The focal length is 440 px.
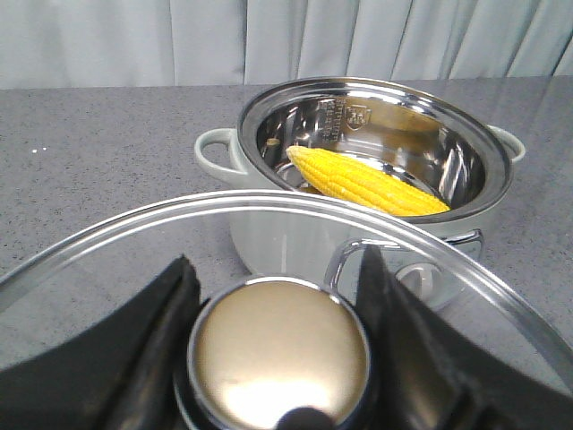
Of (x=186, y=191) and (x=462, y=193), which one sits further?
(x=186, y=191)

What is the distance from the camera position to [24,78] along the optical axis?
660 mm

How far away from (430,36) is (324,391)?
2.711ft

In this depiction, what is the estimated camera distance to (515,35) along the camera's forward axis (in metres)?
0.847

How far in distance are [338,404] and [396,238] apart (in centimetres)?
11.4

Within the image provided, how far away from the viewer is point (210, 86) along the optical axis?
2.430ft

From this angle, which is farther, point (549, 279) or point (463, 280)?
point (549, 279)

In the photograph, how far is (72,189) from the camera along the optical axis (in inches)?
19.54

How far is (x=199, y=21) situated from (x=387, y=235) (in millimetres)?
583

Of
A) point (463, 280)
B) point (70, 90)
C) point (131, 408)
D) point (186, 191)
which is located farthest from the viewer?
point (70, 90)

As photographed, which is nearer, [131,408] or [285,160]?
[131,408]

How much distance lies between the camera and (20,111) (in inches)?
24.32

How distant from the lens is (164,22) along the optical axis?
25.93 inches

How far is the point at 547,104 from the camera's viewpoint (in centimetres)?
80.9

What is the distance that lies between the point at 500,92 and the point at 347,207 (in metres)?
0.762

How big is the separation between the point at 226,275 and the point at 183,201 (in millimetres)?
229

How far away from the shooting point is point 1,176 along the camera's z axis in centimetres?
50.3

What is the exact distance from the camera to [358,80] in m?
0.475

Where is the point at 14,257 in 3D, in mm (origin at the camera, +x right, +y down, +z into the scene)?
(-253, 58, 411)

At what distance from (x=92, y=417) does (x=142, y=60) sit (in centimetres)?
70.3

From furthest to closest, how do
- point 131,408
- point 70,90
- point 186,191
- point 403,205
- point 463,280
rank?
point 70,90, point 186,191, point 403,205, point 463,280, point 131,408

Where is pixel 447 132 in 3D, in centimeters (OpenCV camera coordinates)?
(15.7, -6.2, 43.3)

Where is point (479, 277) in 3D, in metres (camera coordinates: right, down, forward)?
(0.073, 0.031, 0.169)
